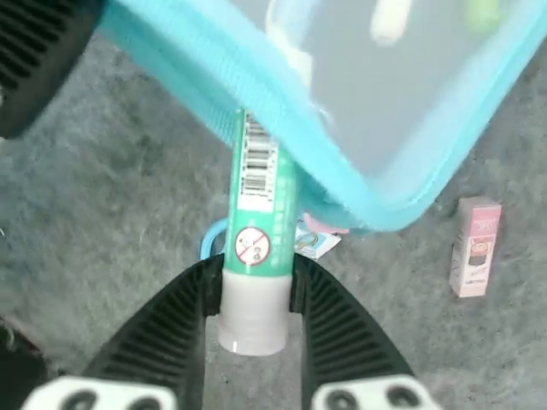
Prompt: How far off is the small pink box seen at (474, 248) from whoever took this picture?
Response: 8.7 inches

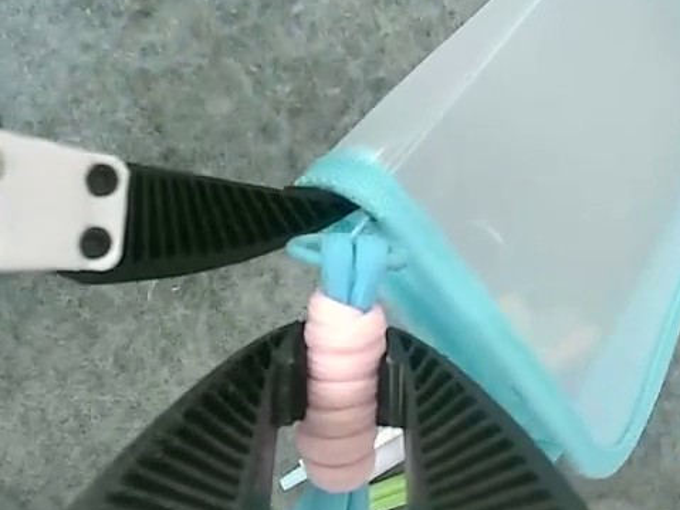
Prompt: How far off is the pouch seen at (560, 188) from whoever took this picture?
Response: 10.5 inches

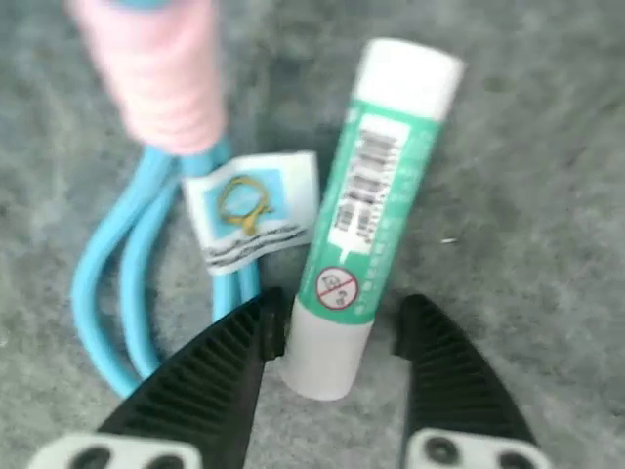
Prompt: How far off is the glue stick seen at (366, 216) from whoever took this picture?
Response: 3.7 inches

